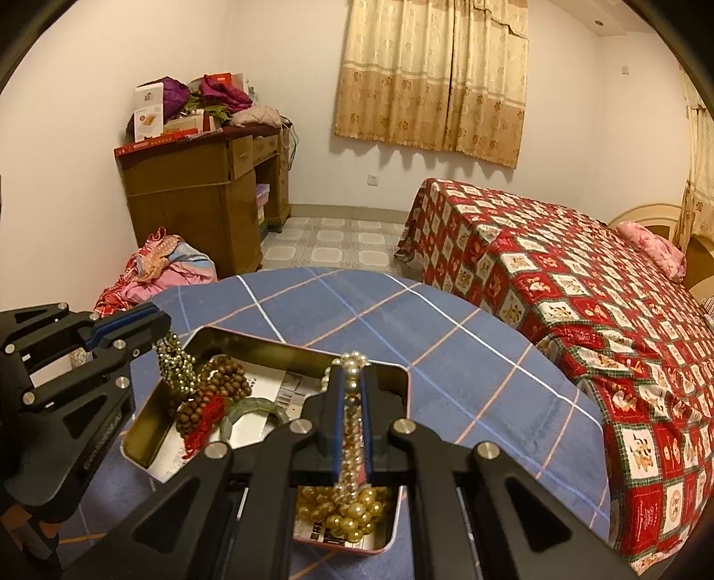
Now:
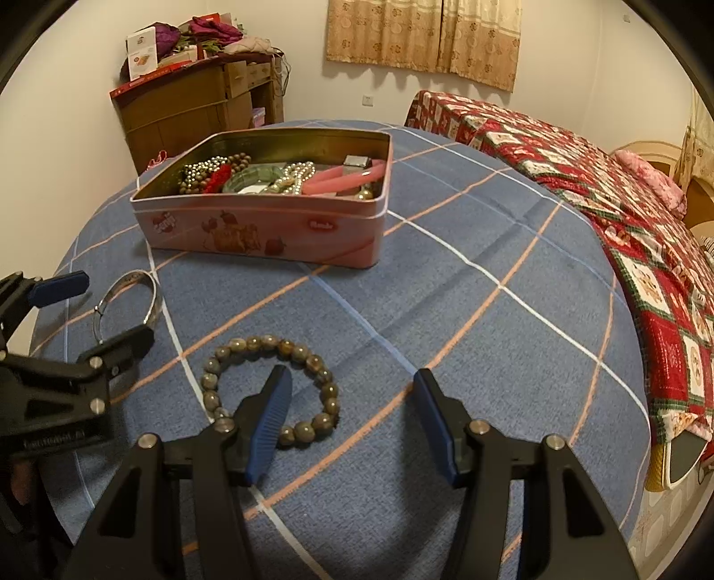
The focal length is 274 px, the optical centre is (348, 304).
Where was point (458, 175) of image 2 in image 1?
[474, 383]
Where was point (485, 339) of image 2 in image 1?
out of view
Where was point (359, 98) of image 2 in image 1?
[364, 178]
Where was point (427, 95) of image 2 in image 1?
[435, 186]
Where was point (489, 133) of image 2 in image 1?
[503, 255]
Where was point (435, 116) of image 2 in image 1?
[443, 214]
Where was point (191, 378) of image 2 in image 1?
out of view
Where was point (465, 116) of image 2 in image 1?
[477, 225]
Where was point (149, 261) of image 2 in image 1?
hidden
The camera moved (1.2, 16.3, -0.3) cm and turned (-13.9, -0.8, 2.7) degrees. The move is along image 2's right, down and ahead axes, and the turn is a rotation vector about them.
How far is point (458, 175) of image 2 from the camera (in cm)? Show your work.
Match in image 1: (474, 383)
Lens distortion: too large to triangulate
Estimated depth ≈ 27.2 cm
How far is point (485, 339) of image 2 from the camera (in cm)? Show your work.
Match in image 1: out of view, so can't triangulate
Estimated depth ≈ 14.0 cm
